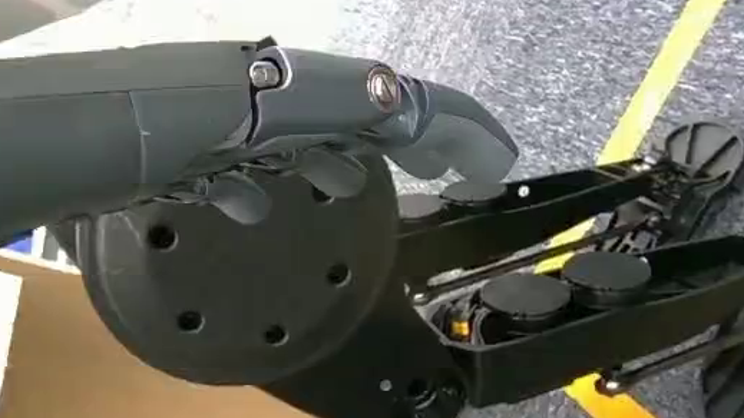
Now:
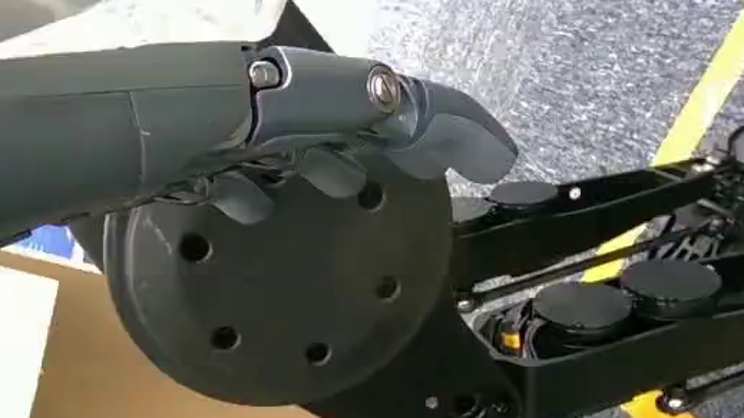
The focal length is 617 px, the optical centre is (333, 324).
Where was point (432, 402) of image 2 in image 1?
[385, 385]
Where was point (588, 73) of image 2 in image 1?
[539, 77]
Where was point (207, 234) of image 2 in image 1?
[173, 224]
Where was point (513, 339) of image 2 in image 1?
[463, 327]
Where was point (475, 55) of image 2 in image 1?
[432, 57]
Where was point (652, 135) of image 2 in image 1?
[597, 136]
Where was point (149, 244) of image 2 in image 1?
[120, 232]
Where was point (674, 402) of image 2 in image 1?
[611, 385]
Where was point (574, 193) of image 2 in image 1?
[522, 191]
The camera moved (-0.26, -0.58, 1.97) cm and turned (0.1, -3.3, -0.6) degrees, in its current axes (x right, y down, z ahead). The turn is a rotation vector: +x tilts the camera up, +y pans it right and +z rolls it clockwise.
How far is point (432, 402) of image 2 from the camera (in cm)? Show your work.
Same point in image 1: (385, 385)
Lens distortion: small
With the camera's turn undone = (385, 385) rotated by (-0.1, 3.3, 0.6) degrees = (420, 387)
Shift in y = 387 - 402 = -15 px
Pixels from centre = 387 - 324 = 63 px
Depth = (focal length * move down - pixels from centre * move ahead) / shift = (617 * (-0.58) - 63 * 1.97) / (-15) = (-357.86 - 124.11) / (-15) = -481.97 / (-15) = 32.1 cm
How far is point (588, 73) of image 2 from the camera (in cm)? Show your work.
Same point in image 1: (539, 77)
Lens distortion: small
With the camera's turn undone = (539, 77) rotated by (-0.1, 3.3, 0.6) degrees = (582, 75)
Shift in x = 582 - 588 = -6 px, too small to triangulate
Depth by eye ≈ 86.4 cm
